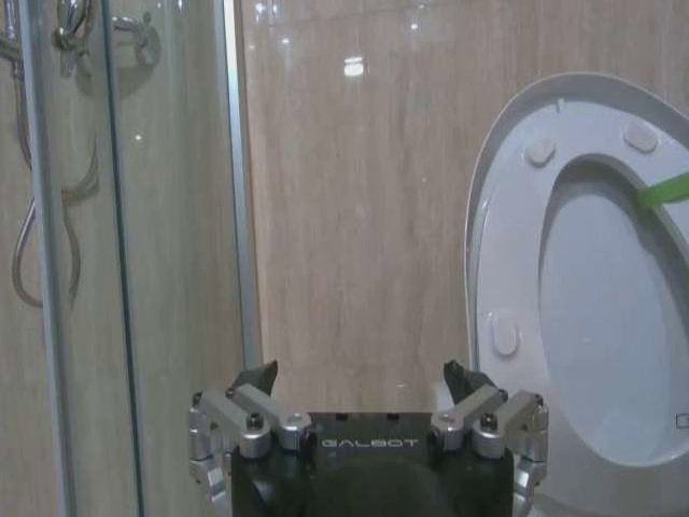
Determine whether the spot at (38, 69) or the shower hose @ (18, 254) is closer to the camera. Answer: spot at (38, 69)
